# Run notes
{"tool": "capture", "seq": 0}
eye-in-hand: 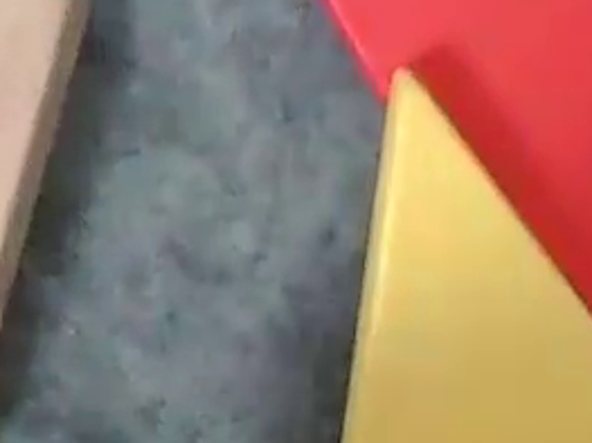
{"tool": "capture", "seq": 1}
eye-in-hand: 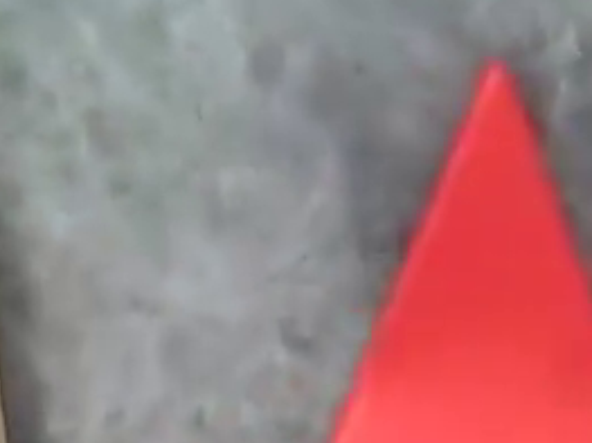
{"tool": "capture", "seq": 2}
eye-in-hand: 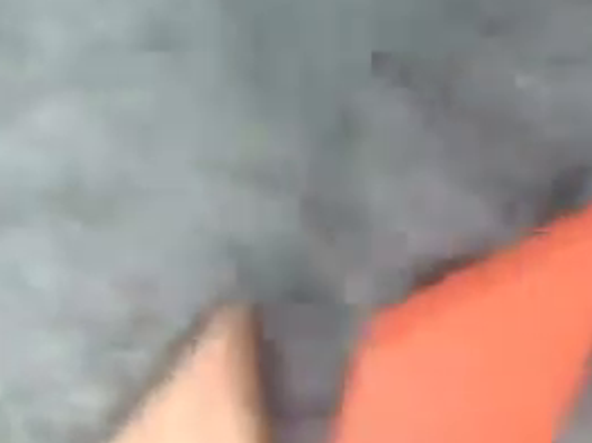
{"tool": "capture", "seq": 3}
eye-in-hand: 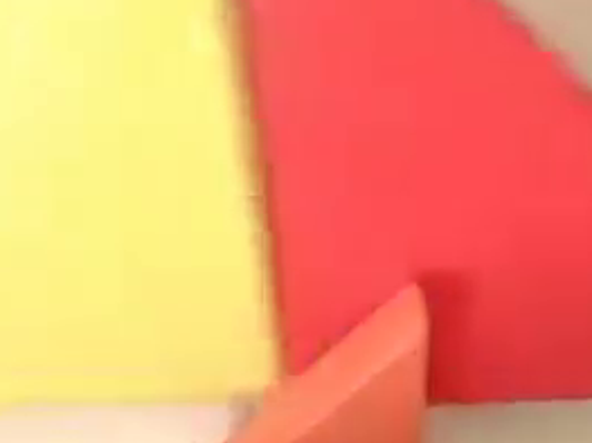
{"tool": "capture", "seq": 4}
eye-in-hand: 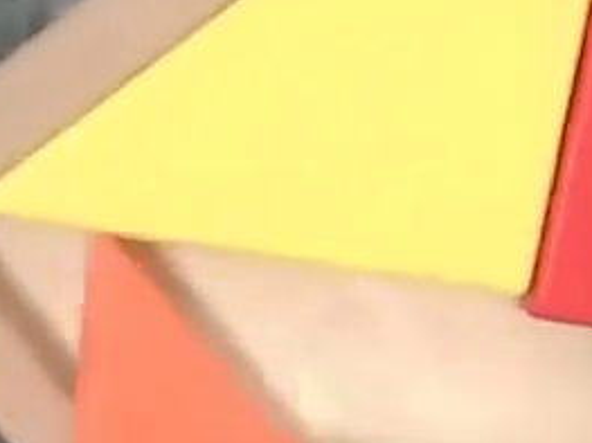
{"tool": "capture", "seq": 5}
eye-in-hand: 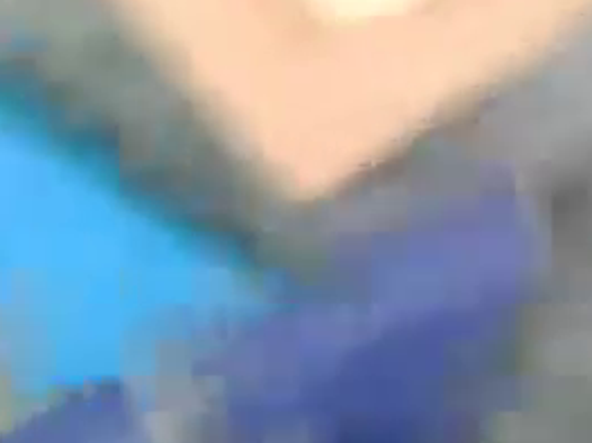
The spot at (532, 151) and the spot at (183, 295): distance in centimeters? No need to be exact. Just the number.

4

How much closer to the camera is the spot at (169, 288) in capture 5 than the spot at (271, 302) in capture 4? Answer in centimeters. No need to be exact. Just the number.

3

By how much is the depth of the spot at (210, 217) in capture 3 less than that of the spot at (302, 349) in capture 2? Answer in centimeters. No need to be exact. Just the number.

2

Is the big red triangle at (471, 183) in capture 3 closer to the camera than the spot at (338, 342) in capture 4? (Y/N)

Y

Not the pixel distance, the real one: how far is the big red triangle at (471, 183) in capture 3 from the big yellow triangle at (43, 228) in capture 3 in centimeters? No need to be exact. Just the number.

5

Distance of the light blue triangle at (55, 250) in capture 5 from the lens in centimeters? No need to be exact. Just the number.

11

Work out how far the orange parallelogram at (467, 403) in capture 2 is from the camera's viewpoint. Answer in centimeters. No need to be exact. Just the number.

12

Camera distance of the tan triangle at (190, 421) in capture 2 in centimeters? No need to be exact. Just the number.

13

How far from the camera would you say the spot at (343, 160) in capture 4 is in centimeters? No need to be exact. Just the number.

13

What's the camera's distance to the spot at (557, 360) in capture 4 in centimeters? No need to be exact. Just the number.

14

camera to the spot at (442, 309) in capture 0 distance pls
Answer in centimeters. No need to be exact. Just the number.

11

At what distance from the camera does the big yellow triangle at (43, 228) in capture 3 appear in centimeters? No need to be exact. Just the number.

11

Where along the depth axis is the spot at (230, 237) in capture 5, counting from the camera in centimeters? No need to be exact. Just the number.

10

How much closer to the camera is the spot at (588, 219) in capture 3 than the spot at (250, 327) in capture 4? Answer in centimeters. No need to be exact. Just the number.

2

